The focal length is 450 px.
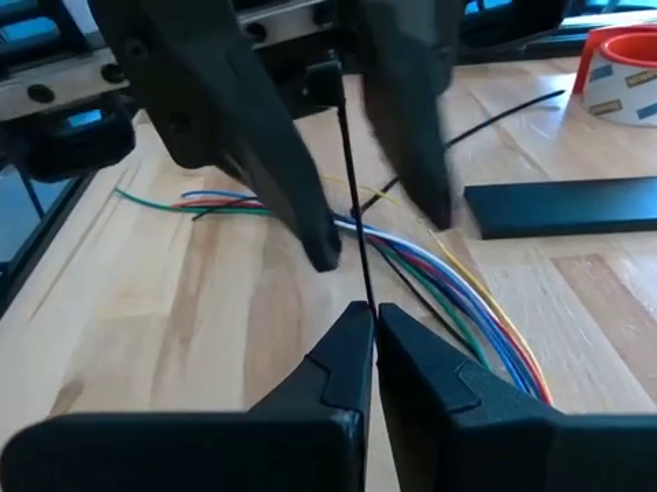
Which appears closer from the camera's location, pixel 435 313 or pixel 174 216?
pixel 435 313

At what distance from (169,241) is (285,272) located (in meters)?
0.089

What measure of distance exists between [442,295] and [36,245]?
27.1 centimetres

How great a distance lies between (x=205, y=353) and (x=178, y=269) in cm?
7.2

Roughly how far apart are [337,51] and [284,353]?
14.2 centimetres

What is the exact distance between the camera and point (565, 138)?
0.377 meters

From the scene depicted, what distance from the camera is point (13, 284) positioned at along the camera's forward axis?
273 mm

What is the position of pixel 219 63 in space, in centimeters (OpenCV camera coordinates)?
(-2.3, -3.9, 9.6)

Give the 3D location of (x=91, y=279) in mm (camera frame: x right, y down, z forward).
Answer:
(-145, 21, 273)

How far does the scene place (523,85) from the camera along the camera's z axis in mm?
480

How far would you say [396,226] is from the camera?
295 millimetres

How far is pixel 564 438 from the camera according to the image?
1.37 inches

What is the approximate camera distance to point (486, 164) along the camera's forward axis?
13.82 inches

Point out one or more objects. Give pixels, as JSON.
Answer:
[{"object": "upright zip tie", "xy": [353, 192]}]

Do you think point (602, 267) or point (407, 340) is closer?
point (407, 340)

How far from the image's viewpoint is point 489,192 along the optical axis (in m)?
0.310

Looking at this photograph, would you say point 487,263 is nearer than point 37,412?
No

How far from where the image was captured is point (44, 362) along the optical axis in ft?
0.734
